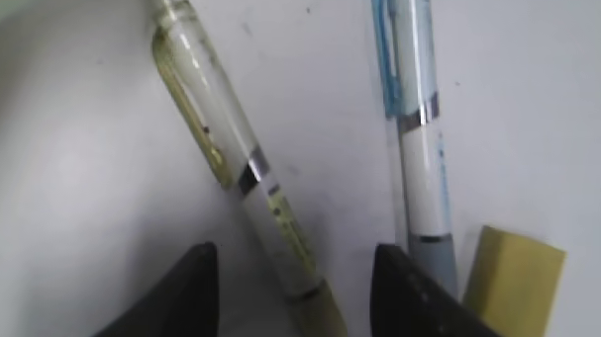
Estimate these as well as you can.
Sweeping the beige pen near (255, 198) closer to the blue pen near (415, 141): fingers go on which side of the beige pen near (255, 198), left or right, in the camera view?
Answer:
left
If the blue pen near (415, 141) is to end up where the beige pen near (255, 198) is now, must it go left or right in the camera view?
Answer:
left
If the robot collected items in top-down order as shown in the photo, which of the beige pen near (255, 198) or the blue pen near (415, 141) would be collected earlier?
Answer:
the blue pen
